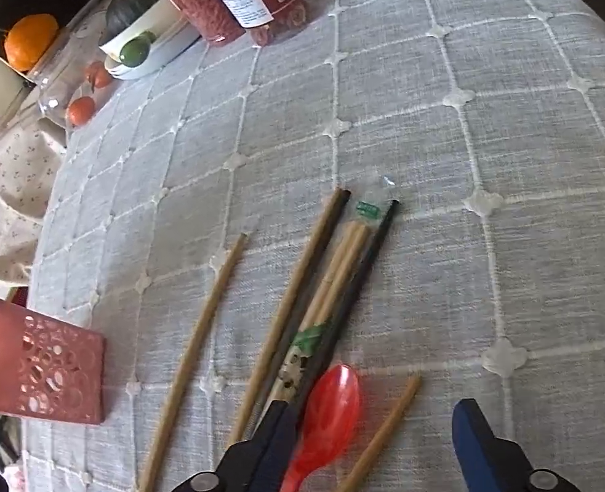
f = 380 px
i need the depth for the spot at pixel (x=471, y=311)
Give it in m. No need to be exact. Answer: 0.14m.
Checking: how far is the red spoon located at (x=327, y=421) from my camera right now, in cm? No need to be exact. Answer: 14cm.
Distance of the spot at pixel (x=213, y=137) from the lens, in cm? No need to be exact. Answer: 27cm.
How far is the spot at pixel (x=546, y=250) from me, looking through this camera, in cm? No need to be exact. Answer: 13cm.
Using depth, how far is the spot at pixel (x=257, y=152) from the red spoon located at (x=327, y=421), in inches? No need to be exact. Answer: 7in.
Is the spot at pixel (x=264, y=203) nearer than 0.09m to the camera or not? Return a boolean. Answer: False
